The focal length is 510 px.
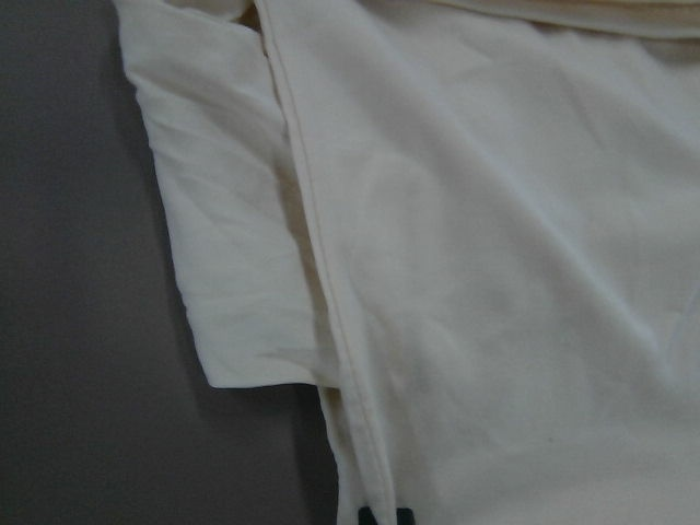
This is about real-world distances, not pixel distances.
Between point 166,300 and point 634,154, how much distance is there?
177 millimetres

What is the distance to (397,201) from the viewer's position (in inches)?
6.77

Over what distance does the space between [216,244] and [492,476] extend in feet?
0.375

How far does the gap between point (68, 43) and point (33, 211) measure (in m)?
0.062

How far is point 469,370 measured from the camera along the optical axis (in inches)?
6.45

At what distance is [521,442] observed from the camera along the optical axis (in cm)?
16.7

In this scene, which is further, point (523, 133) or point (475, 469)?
point (523, 133)

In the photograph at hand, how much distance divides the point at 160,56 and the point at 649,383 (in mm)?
194

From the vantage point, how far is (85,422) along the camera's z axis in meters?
0.160

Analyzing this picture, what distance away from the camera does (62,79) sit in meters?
0.177

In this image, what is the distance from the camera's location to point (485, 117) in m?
0.185

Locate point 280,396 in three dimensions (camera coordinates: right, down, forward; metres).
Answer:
(-0.023, 0.043, 0.167)

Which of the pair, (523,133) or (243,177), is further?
(523,133)

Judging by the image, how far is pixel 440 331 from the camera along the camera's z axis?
0.540 ft

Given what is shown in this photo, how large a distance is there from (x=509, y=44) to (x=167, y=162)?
13.1 centimetres

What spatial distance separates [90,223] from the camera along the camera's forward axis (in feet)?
0.557

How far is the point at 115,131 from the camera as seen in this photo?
0.578ft

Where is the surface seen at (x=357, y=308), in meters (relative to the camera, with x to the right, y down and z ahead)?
(0.002, 0.014, 0.160)

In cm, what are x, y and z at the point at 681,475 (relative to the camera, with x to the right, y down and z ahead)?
(11.4, 7.2, 17.4)

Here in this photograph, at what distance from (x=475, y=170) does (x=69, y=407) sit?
0.153 m
